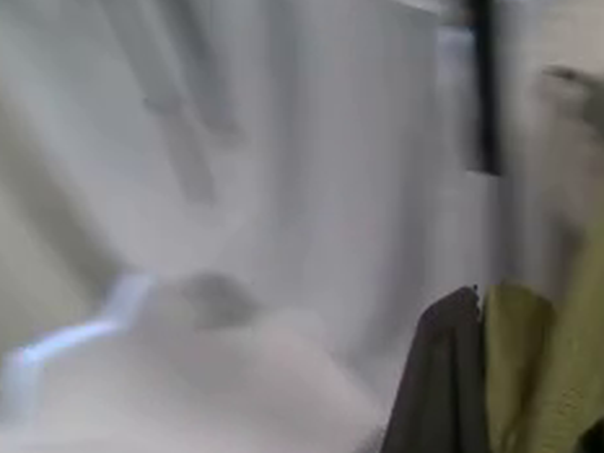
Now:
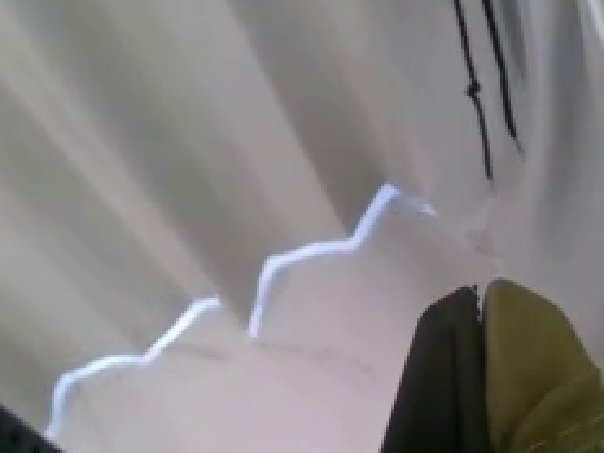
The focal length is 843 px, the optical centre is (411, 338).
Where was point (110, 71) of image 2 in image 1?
out of view
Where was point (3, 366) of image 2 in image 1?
out of view
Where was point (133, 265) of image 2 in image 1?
out of view
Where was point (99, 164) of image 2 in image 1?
out of view
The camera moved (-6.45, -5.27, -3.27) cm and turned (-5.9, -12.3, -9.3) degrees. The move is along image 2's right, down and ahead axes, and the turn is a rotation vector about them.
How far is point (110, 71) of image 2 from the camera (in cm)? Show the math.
Match in image 1: out of view, so can't triangulate
Estimated depth ≈ 107.7 cm
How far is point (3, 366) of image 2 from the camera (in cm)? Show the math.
Match in image 1: out of view, so can't triangulate
Estimated depth ≈ 129.9 cm
